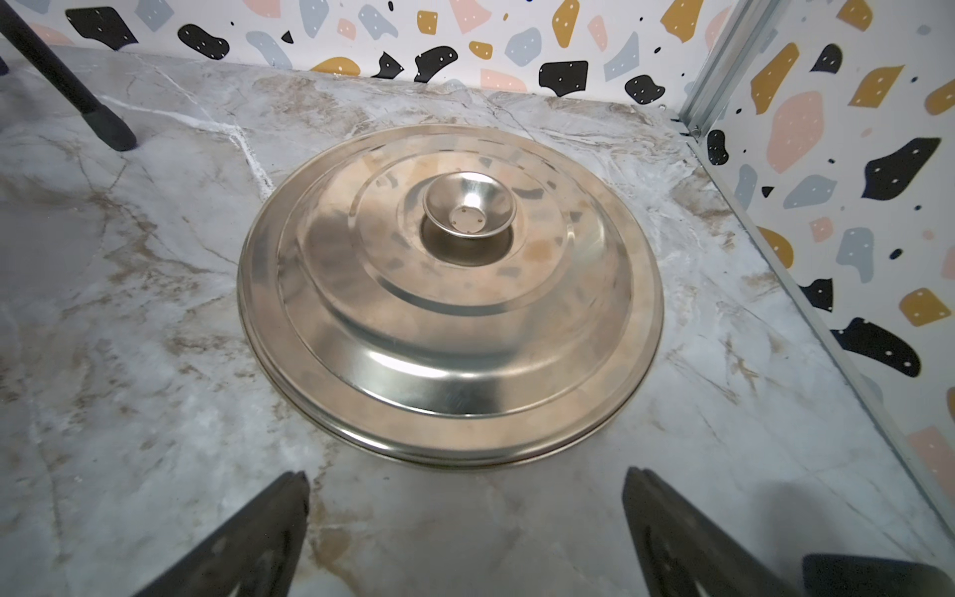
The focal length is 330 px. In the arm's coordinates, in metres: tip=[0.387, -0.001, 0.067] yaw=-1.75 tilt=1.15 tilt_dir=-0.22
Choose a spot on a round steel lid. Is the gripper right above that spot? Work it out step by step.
Round steel lid: pixel (452, 295)
Where the gripper would land: (460, 517)
Offset right in the image: about -0.008 m
Offset up in the image: about 0.096 m
Image right, in the arm's axes = (cos(yaw), sin(yaw)) = (cos(-1.75), sin(-1.75)) = (-0.178, -0.984)
Image up, in the arm's axes = (-sin(yaw), cos(yaw)) = (0.984, -0.178)
Move = offset right * image right + offset up * image up = -0.008 * (-0.178, -0.984) + 0.096 * (0.984, -0.178) = (0.096, -0.009) m
Target = tip + move = (0.387, -0.001) + (0.096, -0.009) = (0.483, -0.010) m
Length of the move = sqrt(0.096^2 + (-0.009)^2) = 0.096 m
Lined up (within 0.02 m)? 0.096 >= 0.02, so no
